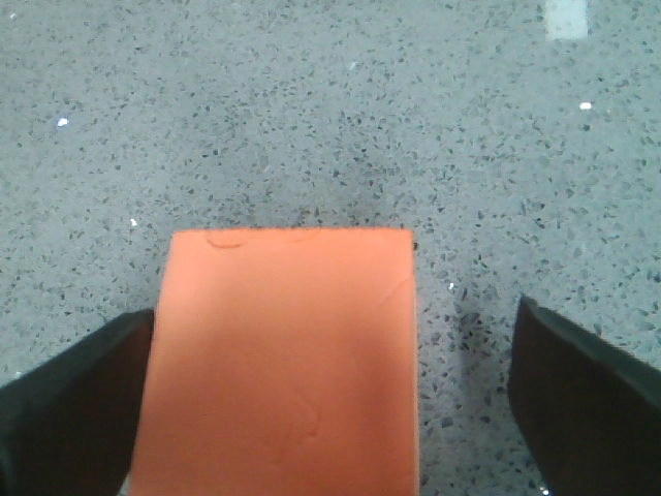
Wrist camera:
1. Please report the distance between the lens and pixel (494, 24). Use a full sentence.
Looking through the camera, pixel (494, 24) is about 20.3 cm away.
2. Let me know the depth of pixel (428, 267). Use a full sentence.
The z-distance from the camera to pixel (428, 267) is 17.4 cm.
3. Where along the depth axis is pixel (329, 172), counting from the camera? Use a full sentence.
The distance from the camera to pixel (329, 172) is 19.5 cm.
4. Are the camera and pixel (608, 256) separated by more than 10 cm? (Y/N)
Y
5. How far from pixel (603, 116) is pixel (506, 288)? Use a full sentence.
Pixel (506, 288) and pixel (603, 116) are 7.2 cm apart.
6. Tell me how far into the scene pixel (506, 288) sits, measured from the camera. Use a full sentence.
Pixel (506, 288) appears at a camera distance of 16.7 cm.
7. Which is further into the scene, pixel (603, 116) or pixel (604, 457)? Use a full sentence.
Between pixel (603, 116) and pixel (604, 457), the more distant from the lens is pixel (603, 116).
